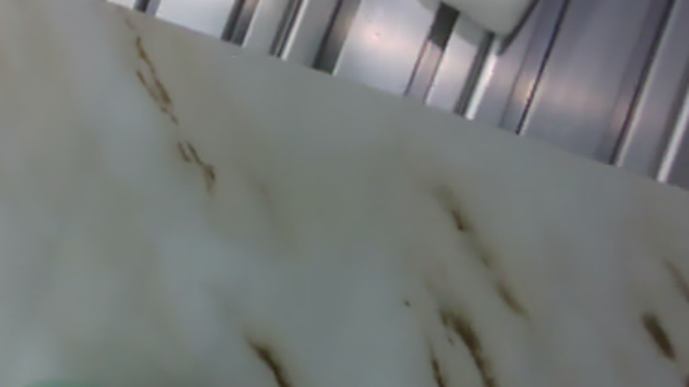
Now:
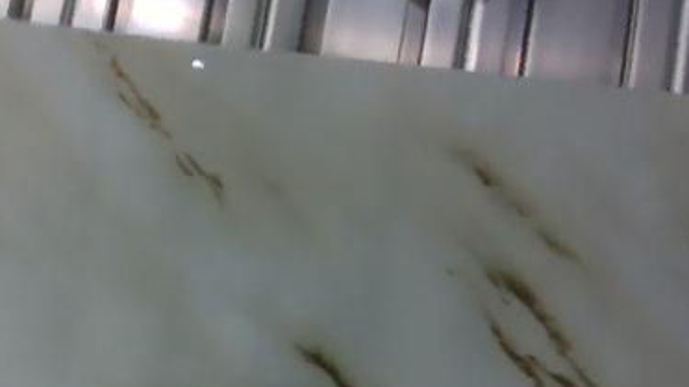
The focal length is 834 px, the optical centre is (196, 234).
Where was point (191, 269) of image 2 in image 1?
[168, 248]
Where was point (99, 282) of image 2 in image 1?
[80, 241]
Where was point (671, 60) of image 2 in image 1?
[661, 149]
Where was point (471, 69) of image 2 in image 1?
[472, 116]
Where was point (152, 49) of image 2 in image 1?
[178, 37]
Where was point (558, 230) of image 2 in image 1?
[514, 286]
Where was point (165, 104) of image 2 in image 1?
[177, 89]
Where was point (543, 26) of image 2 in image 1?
[549, 90]
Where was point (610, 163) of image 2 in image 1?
[578, 235]
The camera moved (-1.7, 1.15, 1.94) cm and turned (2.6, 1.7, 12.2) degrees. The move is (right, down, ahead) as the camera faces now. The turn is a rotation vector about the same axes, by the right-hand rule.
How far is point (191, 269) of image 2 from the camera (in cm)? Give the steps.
Match in image 1: (168, 248)
Lens distortion: small
Without the rotation = (168, 248) rotated by (-2.6, -1.7, -12.2) degrees = (151, 294)
Parallax in x = 151 - 191 = -40 px
Pixels from centre = 151 - 196 = -45 px
Depth = (focal length · move right - pixels from centre · move ahead) / parallax = (834 · (-1.7) - (-45) · 1.94) / (-40) = (-1417.8 - (-87.3)) / (-40) = -1330.5 / (-40) = 33.3 cm
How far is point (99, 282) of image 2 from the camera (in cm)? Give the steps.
Match in image 1: (80, 241)
Lens distortion: small
Without the rotation = (80, 241) rotated by (-2.6, -1.7, -12.2) degrees = (63, 306)
Parallax in x = 63 - 99 = -36 px
Pixels from centre = 63 - 196 = -133 px
Depth = (focal length · move right - pixels from centre · move ahead) / parallax = (834 · (-1.7) - (-133) · 1.94) / (-36) = (-1417.8 - (-258.02)) / (-36) = -1159.78 / (-36) = 32.2 cm
